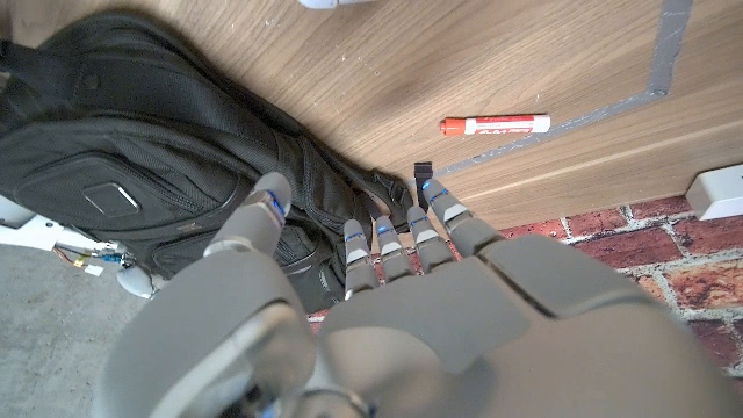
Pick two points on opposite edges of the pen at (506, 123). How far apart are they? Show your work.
Real span ≈ 12.5 cm
Endpoints: (439, 127), (550, 122)
Span in pixels = √((550 - 439)² + (127 - 122)²) = 111 px
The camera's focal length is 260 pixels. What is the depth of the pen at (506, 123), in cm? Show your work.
Distance = focal length × real span / span in pixels = 260 × 12.5 / 111 = 29.3 cm
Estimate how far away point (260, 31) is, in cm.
24.3
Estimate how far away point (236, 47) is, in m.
0.256
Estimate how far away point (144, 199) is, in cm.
24.6
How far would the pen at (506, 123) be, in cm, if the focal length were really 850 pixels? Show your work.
Distance = focal length × real span / span in pixels = 850 × 12.5 / 111 = 95.7 cm
